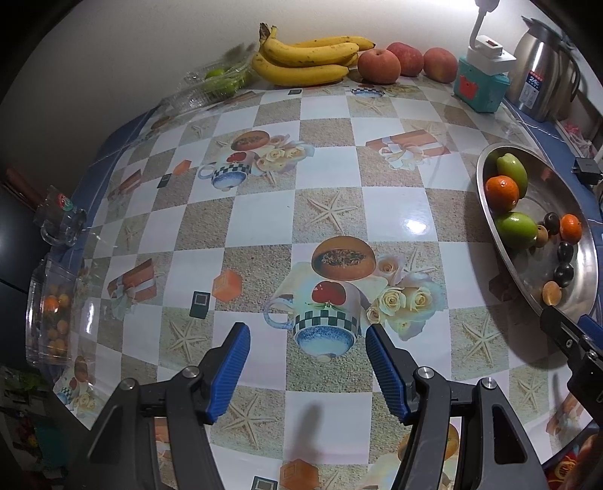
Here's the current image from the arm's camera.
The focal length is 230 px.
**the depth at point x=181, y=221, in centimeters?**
23.8 cm

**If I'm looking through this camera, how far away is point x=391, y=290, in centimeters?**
17.8 cm

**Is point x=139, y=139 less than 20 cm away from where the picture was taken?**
no

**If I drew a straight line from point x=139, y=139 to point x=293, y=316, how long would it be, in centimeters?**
49.6 cm

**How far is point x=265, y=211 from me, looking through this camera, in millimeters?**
223 mm

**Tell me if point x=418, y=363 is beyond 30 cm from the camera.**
no

